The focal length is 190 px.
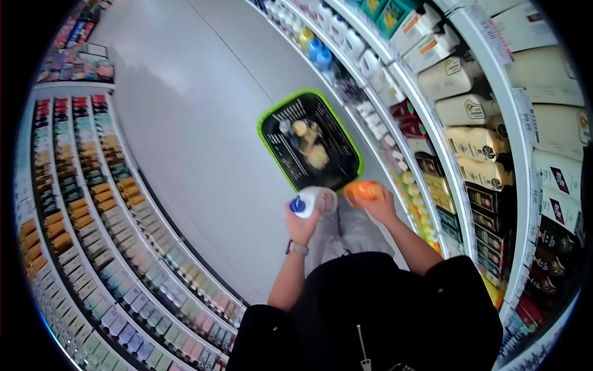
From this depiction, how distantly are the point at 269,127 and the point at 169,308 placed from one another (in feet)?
4.829

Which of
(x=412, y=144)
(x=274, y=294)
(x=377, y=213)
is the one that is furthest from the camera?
(x=412, y=144)

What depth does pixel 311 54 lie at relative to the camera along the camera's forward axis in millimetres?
879

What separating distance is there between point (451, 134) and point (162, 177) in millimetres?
1891

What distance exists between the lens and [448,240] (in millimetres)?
810

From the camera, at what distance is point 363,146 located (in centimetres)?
124.0

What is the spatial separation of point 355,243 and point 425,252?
10.41 inches

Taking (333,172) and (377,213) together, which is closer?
(377,213)

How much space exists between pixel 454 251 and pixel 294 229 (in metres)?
0.938

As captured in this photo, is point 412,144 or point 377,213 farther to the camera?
point 412,144

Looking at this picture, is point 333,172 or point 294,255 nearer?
point 294,255

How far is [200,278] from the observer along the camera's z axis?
4.342ft

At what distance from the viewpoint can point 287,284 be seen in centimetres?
43.0

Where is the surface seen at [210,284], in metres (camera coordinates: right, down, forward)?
(-0.820, 0.827, 1.352)

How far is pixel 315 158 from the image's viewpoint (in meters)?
1.158

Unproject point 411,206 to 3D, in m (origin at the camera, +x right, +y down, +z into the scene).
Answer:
(0.682, 0.110, 1.086)

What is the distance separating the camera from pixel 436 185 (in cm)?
69.2

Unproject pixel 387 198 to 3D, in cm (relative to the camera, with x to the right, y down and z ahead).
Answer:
(22.9, 2.7, 49.8)

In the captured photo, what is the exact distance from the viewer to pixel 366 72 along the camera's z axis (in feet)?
2.114

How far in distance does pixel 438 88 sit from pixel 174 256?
73.19 inches

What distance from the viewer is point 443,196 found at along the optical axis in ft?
2.251

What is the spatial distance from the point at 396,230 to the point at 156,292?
61.23 inches

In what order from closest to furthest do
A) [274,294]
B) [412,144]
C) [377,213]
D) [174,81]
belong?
[274,294], [377,213], [412,144], [174,81]
